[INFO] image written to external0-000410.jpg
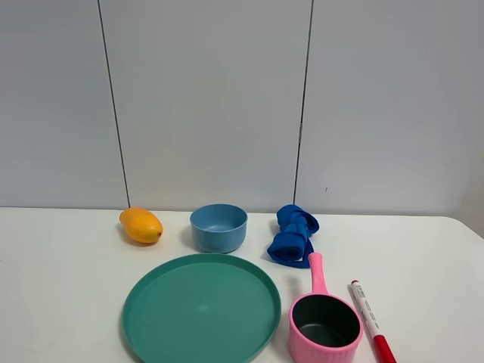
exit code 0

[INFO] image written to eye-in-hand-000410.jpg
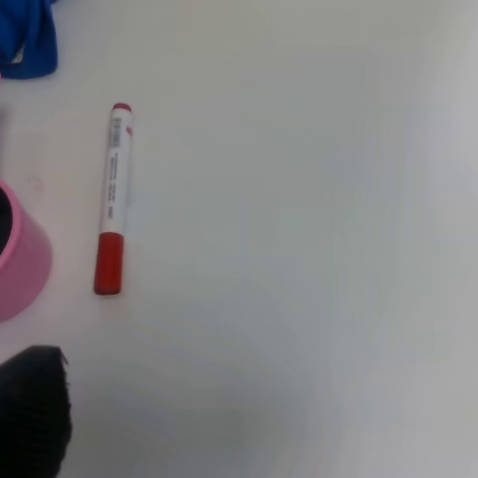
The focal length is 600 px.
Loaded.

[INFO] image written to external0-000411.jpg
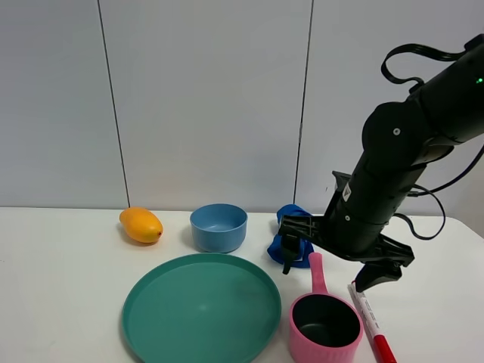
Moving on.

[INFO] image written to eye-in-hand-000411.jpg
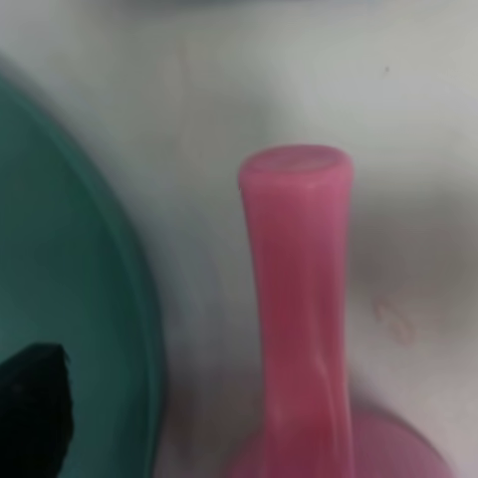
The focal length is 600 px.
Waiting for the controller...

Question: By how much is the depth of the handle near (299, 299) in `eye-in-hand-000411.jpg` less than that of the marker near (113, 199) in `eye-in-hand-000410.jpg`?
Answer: 287 millimetres

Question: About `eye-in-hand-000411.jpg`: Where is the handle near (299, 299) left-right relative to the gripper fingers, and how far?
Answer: left 5 millimetres

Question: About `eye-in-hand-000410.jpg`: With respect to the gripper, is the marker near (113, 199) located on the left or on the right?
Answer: left

